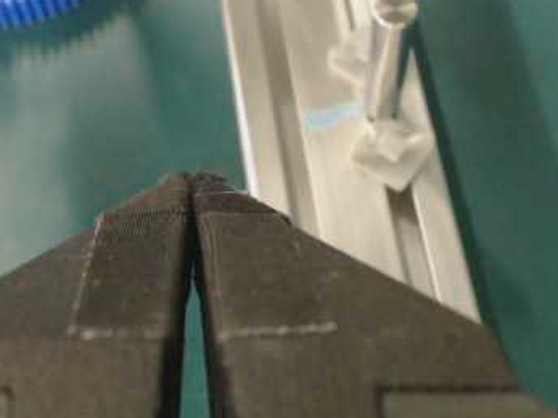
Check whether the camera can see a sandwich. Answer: no
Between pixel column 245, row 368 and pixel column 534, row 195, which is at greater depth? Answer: pixel column 534, row 195
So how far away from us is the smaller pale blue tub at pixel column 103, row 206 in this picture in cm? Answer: no smaller pale blue tub in view
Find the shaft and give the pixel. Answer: column 385, row 61
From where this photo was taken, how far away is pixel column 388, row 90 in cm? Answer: 30.5 cm
